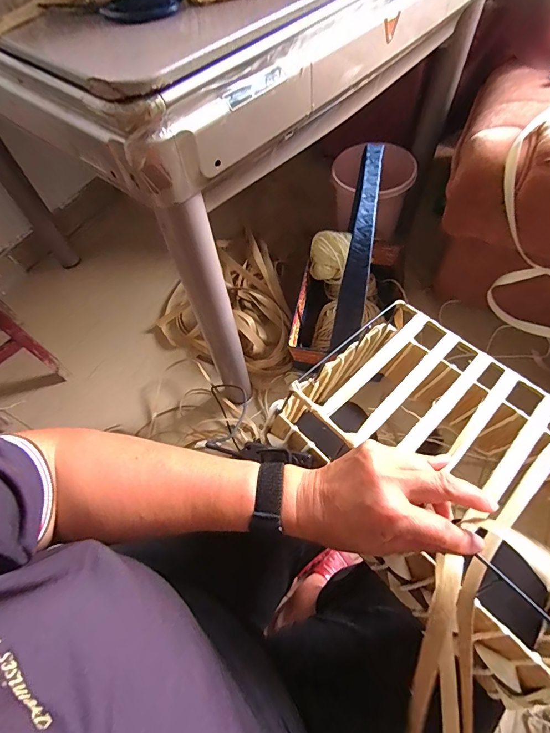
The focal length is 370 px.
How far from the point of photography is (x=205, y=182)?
1.498 ft

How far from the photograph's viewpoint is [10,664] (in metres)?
0.186

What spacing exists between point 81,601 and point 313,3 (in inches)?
25.29

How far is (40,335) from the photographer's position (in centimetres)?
123.4

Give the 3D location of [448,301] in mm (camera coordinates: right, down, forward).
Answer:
(542, -205, 1158)

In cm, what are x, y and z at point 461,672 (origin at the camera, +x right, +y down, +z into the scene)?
(15.0, 24.7, 31.1)

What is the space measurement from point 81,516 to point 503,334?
1.153 metres

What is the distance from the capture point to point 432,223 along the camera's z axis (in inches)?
48.27

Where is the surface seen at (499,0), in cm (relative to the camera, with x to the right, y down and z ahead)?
(62.7, -102.6, 100.4)

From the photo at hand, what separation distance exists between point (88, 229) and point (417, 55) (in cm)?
122.5

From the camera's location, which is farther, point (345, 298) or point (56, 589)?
point (345, 298)

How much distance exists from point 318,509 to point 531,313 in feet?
2.570

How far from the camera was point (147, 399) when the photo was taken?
3.439 feet

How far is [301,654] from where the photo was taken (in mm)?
437

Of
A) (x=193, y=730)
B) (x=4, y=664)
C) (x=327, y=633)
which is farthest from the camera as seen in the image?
(x=327, y=633)

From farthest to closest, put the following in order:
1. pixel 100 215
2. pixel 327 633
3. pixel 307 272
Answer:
pixel 100 215 → pixel 307 272 → pixel 327 633

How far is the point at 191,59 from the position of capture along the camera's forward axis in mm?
360

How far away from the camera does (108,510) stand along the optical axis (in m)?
0.297

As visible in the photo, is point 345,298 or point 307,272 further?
point 307,272

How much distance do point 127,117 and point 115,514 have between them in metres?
0.374

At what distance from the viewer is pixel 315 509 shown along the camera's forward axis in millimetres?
291

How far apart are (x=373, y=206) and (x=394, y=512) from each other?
596mm

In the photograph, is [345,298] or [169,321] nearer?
[345,298]
